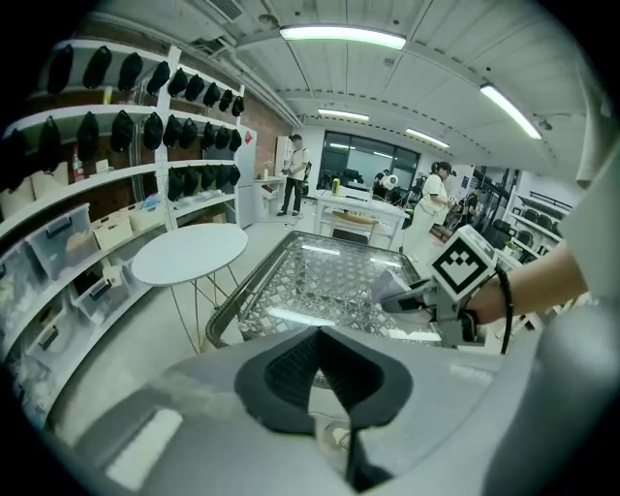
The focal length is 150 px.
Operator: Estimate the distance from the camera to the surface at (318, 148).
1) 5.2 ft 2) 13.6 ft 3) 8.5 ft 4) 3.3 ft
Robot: 2
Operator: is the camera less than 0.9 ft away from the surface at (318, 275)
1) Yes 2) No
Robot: 2
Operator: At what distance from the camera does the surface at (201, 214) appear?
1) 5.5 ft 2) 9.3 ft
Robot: 1
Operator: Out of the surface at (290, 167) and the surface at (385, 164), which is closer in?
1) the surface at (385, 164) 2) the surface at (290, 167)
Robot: 2
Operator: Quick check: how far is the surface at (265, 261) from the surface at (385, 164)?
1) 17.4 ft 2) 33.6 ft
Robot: 1
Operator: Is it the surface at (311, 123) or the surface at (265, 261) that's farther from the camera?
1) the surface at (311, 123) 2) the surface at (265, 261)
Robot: 1
